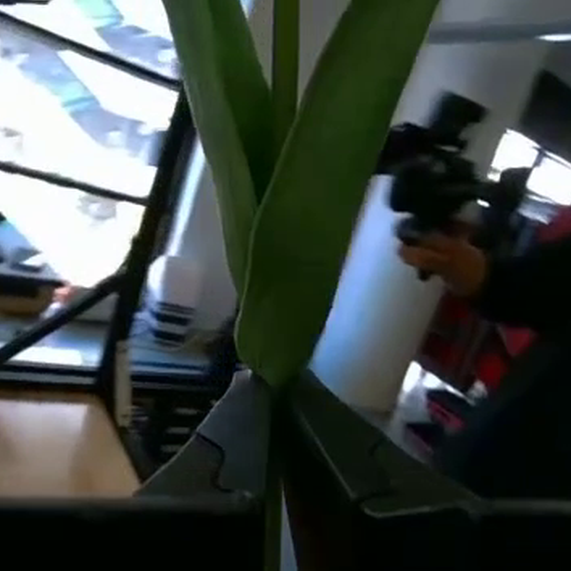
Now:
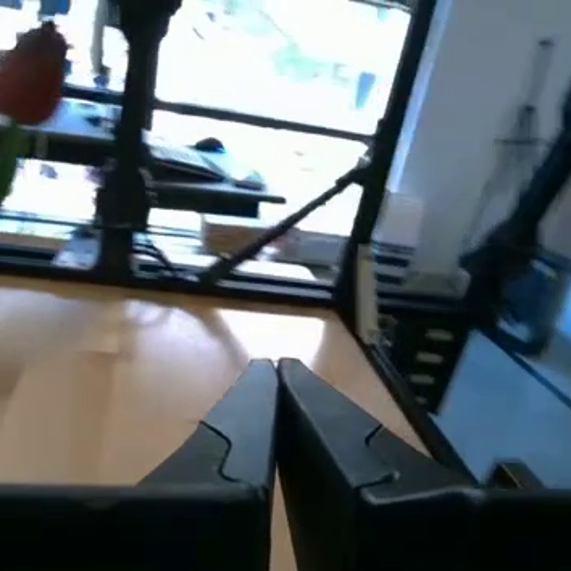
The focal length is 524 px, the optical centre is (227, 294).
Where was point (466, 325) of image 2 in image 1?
[208, 402]
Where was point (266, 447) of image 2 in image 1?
on the gripper
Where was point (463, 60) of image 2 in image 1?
hidden
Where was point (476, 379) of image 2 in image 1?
hidden
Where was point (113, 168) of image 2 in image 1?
out of view
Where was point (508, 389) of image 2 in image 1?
hidden
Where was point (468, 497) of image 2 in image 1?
on the gripper
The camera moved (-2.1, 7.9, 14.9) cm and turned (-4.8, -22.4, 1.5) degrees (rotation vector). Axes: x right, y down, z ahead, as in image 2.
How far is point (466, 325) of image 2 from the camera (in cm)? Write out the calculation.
Match in image 1: (208, 402)
Lens distortion: small
With the camera's turn undone = (208, 402) rotated by (4.8, 22.4, -1.5) degrees = (422, 360)
Disparity in x = 422 - 466 = -44 px
Pixels from centre = 422 - 227 = 195 px
Depth = (focal length × move right - pixels from centre × move ahead) / disparity = (524 × (-2.1) - 195 × 14.9) / (-44) = (-1100.4 - 2905.5) / (-44) = -4005.9 / (-44) = 91.0 cm
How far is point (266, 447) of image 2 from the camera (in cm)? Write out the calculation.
Match in image 1: it moves with the camera, so can't triangulate
Depth ≈ 7.0 cm
